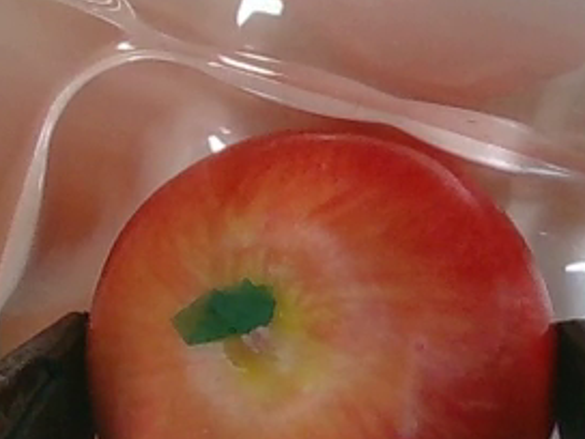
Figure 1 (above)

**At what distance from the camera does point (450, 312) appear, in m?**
0.116

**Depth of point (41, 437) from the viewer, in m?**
0.118

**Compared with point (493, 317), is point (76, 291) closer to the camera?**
No.

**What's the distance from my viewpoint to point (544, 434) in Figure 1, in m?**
0.128

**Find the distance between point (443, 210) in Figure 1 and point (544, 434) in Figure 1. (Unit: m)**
0.039

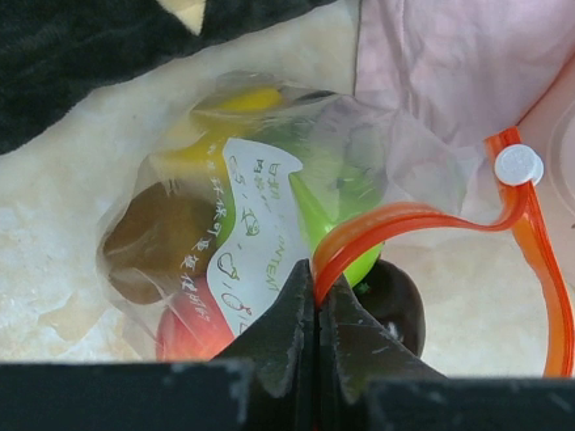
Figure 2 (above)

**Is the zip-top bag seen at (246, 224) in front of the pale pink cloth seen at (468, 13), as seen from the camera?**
Yes.

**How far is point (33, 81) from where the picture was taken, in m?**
0.285

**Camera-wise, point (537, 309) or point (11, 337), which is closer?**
point (11, 337)

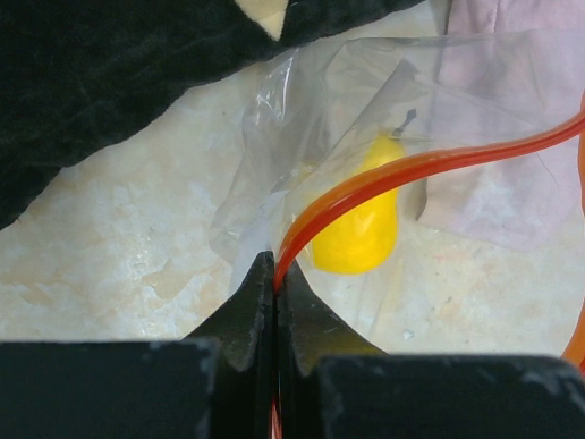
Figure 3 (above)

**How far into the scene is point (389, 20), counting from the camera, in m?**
0.346

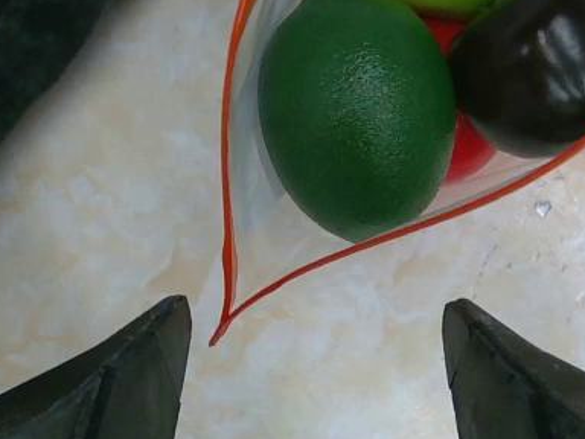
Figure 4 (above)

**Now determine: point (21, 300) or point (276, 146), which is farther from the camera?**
point (21, 300)

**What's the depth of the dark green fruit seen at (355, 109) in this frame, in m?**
0.177

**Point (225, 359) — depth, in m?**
0.327

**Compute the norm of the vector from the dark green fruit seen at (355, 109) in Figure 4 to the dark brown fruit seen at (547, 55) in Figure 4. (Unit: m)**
0.060

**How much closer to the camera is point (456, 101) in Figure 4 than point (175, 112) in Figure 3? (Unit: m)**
0.149

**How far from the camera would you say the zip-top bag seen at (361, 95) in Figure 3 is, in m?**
0.352

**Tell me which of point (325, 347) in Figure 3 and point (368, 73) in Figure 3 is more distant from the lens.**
point (368, 73) in Figure 3

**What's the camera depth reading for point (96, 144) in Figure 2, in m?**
0.357

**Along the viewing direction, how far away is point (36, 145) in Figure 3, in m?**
0.277

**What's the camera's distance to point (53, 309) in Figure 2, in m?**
0.355

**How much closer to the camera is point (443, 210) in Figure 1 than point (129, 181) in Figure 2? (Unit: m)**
0.237

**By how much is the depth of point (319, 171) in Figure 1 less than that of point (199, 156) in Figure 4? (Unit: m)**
0.220

